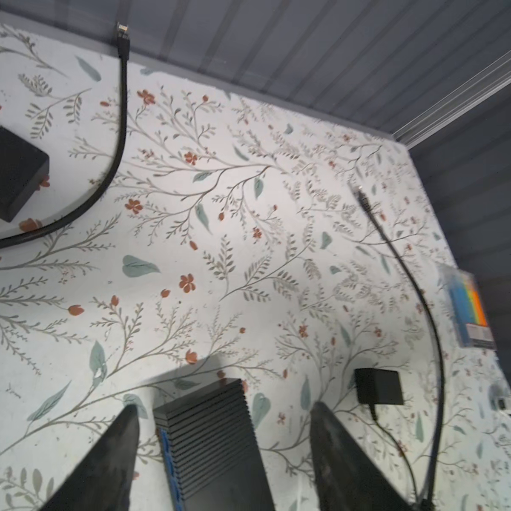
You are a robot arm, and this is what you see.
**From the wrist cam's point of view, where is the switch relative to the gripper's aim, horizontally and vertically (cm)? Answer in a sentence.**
Getting the TCP in line with the switch takes 1.3cm left and 11.1cm down.

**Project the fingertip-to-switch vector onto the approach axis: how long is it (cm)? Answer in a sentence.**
Counting only the direction the gripper points, the switch is ahead of the jaw tips by 6.9cm.

